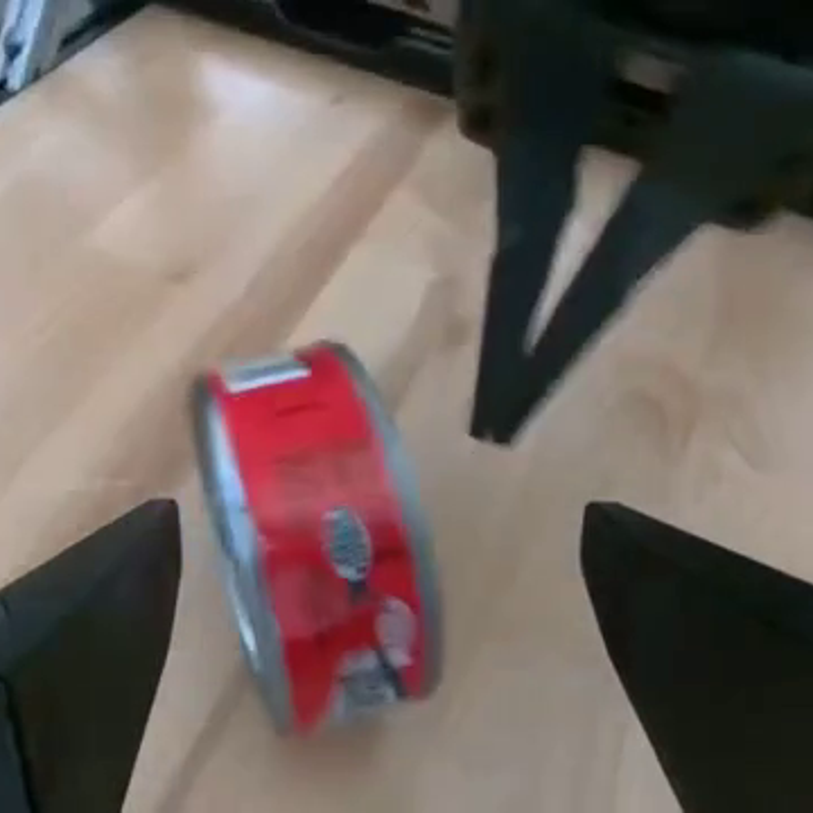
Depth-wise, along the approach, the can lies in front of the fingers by 2 centimeters.
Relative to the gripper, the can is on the left.
